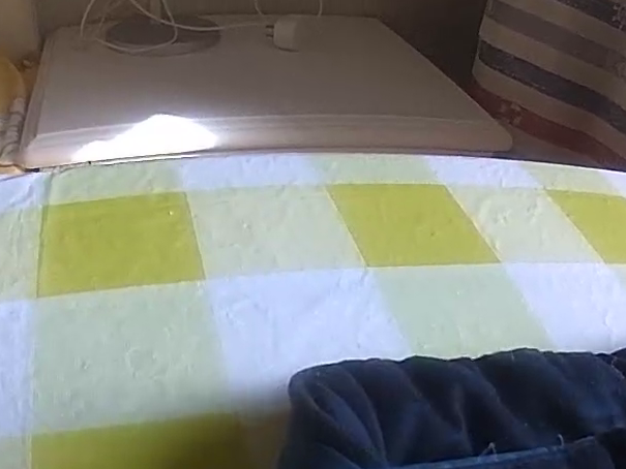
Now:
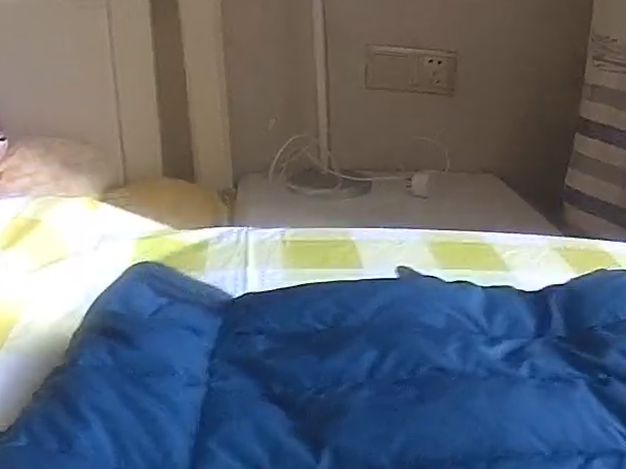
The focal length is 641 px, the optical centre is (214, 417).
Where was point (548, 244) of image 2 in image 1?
[532, 182]
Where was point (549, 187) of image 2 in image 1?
[456, 38]
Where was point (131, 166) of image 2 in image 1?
out of view
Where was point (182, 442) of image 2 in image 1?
out of view
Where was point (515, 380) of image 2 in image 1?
out of view
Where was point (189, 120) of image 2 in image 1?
out of view
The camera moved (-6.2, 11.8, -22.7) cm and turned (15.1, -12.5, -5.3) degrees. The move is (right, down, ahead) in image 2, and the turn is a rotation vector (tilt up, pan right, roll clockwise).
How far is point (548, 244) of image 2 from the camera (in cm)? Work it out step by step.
Same point in image 1: (532, 182)
Lens distortion: too large to triangulate
Depth ~ 47.2 cm
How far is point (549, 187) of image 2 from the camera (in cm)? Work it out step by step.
Same point in image 1: (456, 38)
Lens distortion: too large to triangulate
Depth ~ 111.0 cm
